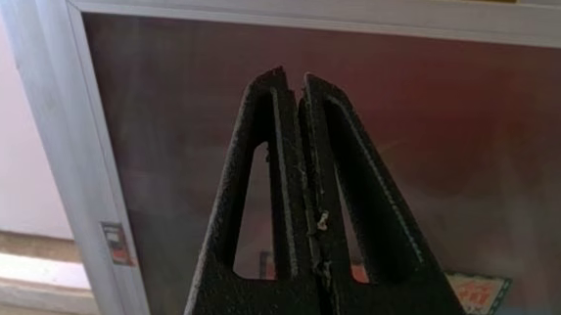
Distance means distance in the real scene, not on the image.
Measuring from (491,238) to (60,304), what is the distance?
34.67 inches

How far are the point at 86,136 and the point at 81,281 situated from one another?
2.109 ft

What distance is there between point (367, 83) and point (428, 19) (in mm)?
72

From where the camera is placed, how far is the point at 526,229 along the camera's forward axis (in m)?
0.582

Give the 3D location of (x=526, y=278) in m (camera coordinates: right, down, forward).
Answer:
(0.235, 0.114, 0.636)

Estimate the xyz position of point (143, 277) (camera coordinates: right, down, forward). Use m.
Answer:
(-0.160, 0.138, 0.744)

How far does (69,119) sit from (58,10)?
0.395 ft

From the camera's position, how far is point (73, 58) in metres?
0.500

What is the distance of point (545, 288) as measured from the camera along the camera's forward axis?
0.643 metres

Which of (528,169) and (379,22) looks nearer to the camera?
(379,22)

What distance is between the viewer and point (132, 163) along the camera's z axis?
0.592 meters

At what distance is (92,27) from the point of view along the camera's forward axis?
0.473 meters

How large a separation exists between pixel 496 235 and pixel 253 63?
0.281 meters

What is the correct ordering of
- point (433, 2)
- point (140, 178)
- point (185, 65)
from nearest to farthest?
point (433, 2)
point (185, 65)
point (140, 178)

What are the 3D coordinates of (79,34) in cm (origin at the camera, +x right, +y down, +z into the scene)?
(-15.6, -9.6, 47.9)

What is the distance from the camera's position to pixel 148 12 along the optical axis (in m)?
0.452

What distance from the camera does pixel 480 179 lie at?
54.1 cm

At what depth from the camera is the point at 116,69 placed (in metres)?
0.503

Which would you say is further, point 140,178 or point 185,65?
point 140,178

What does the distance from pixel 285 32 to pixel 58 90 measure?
210 millimetres

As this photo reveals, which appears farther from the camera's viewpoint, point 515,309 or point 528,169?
point 515,309

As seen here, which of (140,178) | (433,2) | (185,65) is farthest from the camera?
(140,178)

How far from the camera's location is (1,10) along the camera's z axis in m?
0.473
